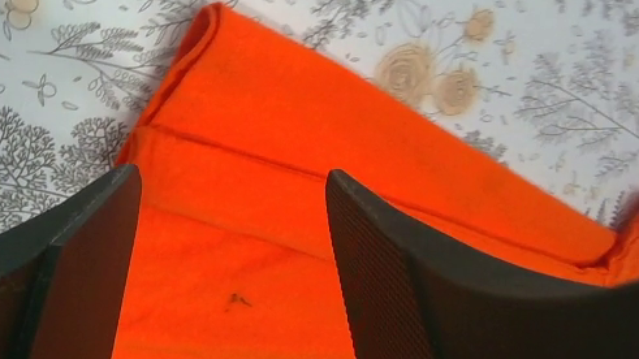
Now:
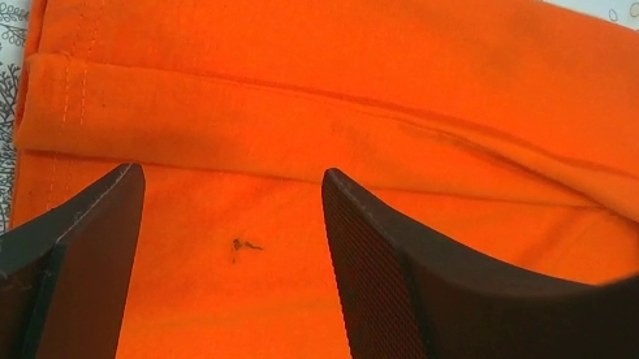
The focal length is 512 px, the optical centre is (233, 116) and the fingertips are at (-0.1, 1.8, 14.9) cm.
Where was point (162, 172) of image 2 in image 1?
[200, 229]
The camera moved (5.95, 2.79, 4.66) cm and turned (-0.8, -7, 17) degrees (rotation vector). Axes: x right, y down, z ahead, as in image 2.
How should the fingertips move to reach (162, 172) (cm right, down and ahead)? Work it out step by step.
In image 1: (200, 229)
Lens distortion: small
With the camera's turn undone = (200, 229) rotated by (0.8, 7, -17) degrees = (295, 217)
Parallax in x = 295 - 162 = 133 px
Pixels from centre = 295 - 233 = 62 px
Depth = (focal length · move right - pixels from centre · move ahead) / parallax = (512 · 5.95 - 62 · 4.66) / 133 = (3046.4 - 288.92) / 133 = 2757.48 / 133 = 20.7 cm
Right of the camera = (x - centre x) · depth / focal length = (162 - 233) · 20.7 / 512 = -2.9 cm
Down from the camera = (y - centre y) · depth / focal length = (172 - 116) · 20.7 / 512 = 2.3 cm
From the fingertips = (right, down, depth) - fingertips = (-2.9, 2.3, 20.7) - (-0.1, 1.8, 14.9) = (-2.8, 0.5, 5.8) cm
Would the fingertips close on that exact spot? no
